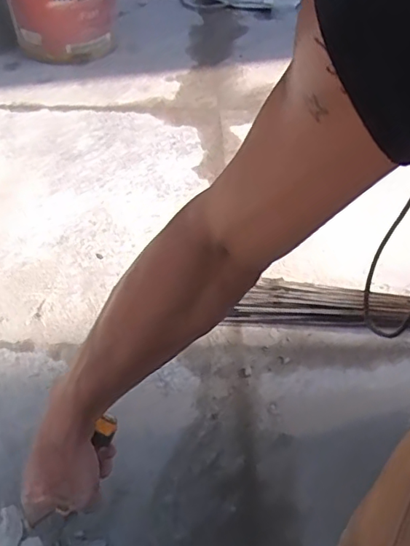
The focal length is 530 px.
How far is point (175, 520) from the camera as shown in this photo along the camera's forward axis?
58.9 cm

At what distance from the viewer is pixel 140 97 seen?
1.115 metres

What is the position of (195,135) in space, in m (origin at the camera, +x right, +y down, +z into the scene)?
(-0.020, -0.276, 1.046)

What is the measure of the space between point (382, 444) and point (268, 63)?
88.0cm

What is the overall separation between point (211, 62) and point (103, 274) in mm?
676

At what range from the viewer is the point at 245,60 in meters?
1.235

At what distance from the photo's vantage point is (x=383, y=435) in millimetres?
660

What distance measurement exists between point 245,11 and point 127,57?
1.255ft

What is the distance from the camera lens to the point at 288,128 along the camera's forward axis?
28.7 centimetres

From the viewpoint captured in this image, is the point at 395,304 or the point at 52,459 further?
the point at 395,304

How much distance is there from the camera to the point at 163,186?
94.8 cm

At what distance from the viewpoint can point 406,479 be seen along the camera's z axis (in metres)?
0.364

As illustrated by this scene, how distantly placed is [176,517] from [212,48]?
41.41 inches

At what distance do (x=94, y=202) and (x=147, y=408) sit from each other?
402mm

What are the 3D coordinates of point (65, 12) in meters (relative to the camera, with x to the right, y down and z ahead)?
(-0.299, -0.562, 1.084)

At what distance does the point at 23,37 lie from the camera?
1141mm

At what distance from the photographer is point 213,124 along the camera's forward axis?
42.37 inches

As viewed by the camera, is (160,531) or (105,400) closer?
(105,400)

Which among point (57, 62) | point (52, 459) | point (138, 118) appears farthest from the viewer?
point (57, 62)

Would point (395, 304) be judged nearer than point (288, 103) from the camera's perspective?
No

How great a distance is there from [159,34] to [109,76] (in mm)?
184

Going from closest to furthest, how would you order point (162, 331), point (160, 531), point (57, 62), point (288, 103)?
point (288, 103) → point (162, 331) → point (160, 531) → point (57, 62)

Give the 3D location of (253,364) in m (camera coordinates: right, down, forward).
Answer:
(0.064, 0.121, 0.724)
